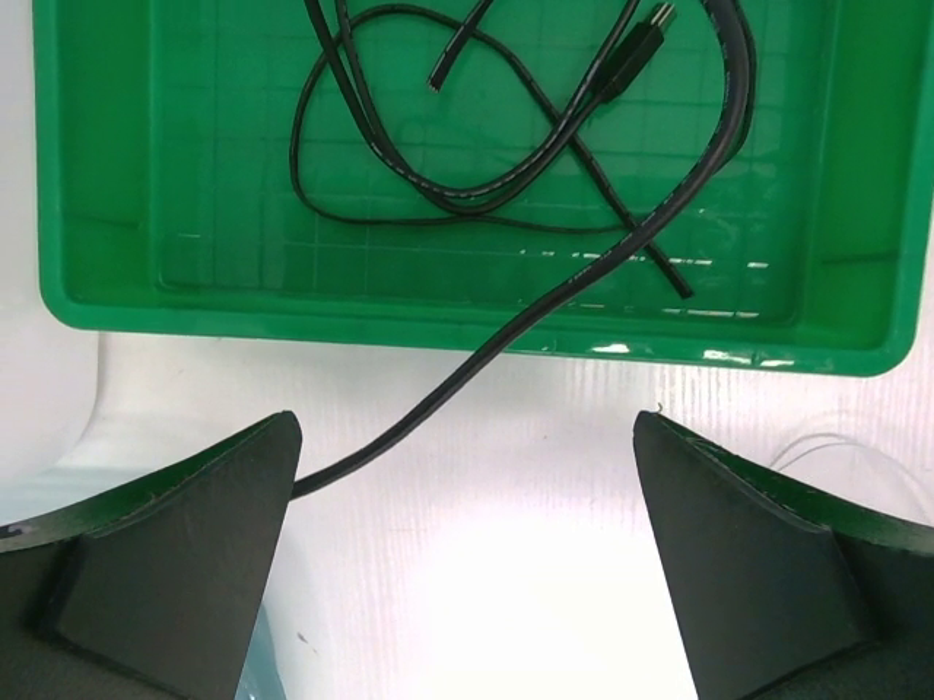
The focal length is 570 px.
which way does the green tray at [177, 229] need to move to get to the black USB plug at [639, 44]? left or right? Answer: Right
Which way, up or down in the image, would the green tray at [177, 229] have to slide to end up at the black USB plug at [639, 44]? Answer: Up
